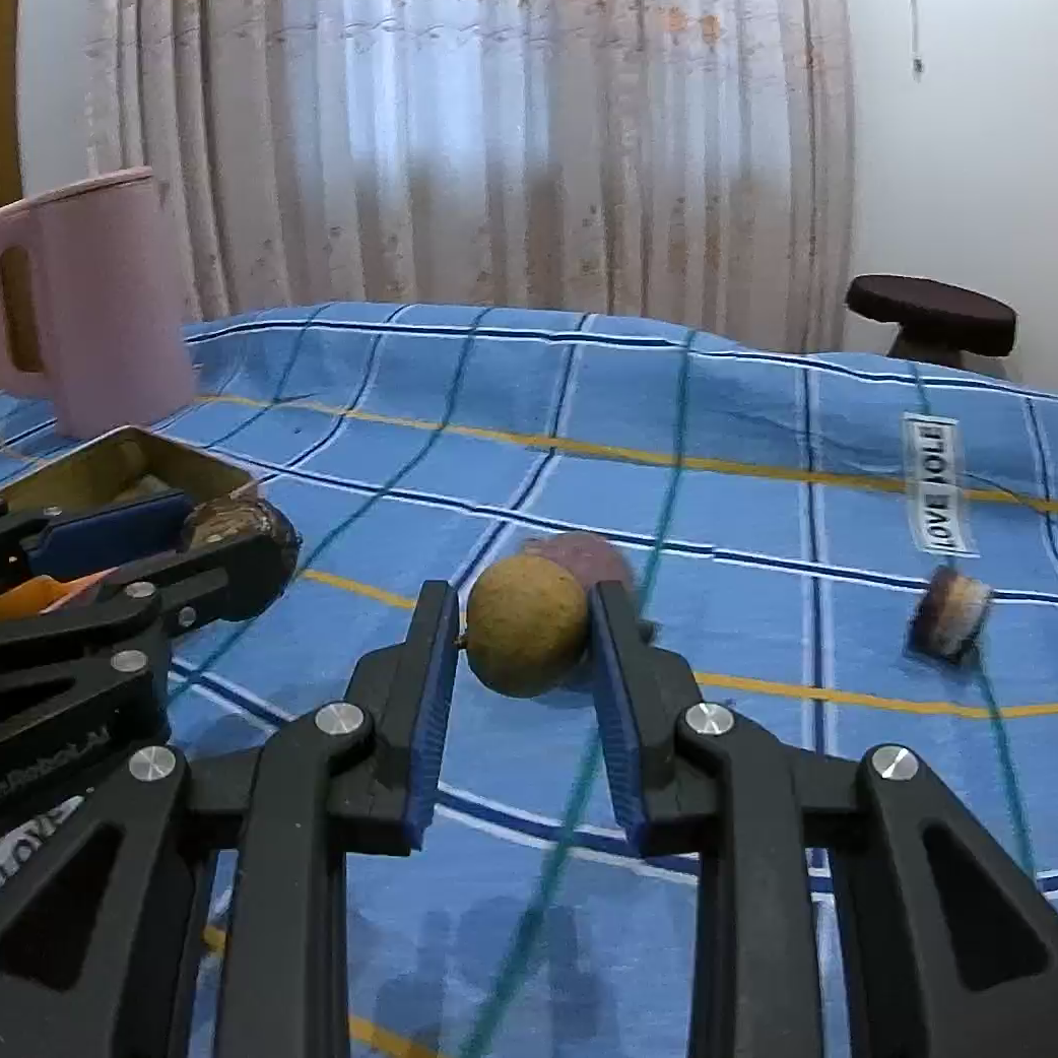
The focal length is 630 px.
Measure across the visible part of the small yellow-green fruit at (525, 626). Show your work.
True size ≈ 2.7 cm
Opposite edges: (518, 697), (534, 555)
Size in pixels = √((534 − 518)² + (697 − 555)²) = 143 px
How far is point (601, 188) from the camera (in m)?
1.41
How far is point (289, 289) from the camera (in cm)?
111.0
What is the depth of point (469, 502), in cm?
33.3
